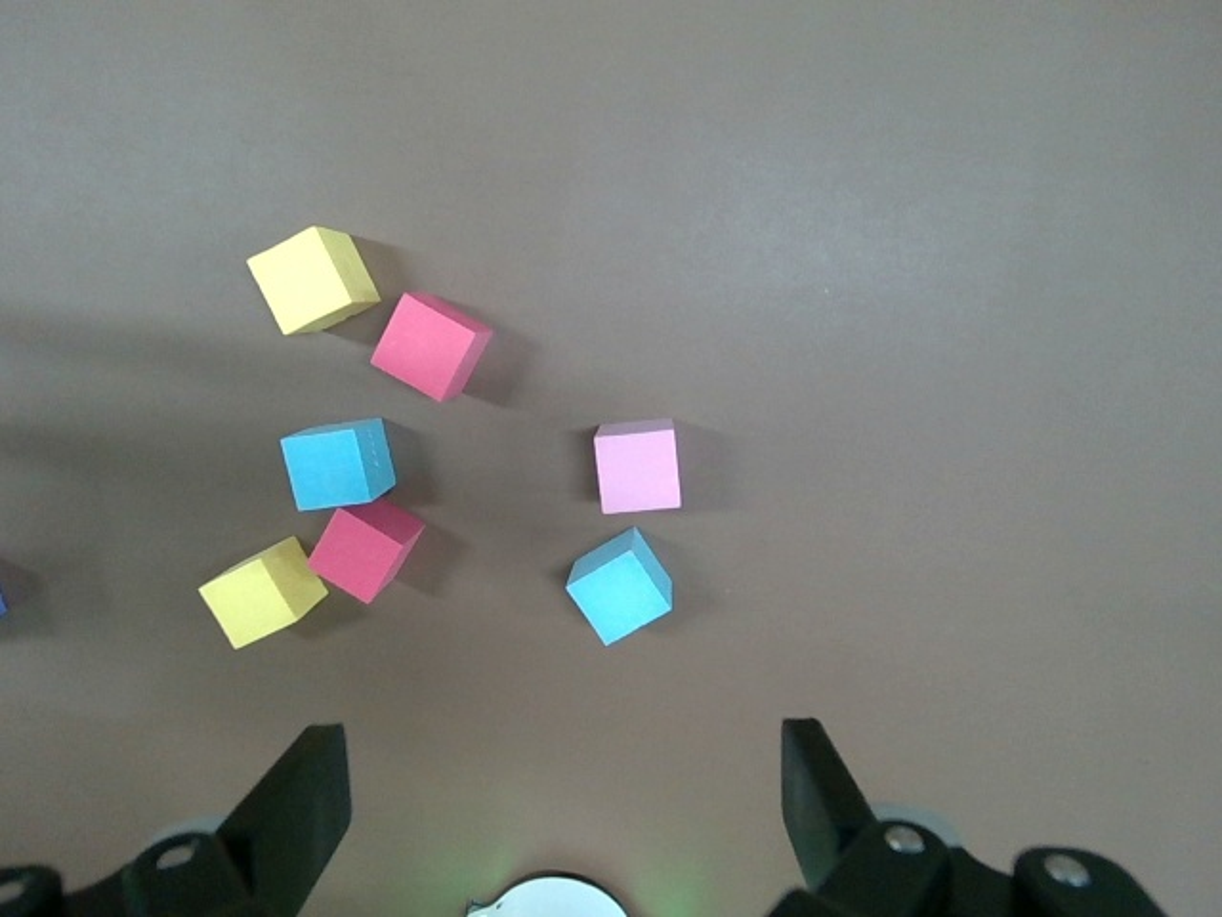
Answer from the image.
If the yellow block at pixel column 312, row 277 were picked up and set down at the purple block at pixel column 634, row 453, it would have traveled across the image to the right.
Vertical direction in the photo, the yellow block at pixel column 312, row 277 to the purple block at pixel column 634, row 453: down.
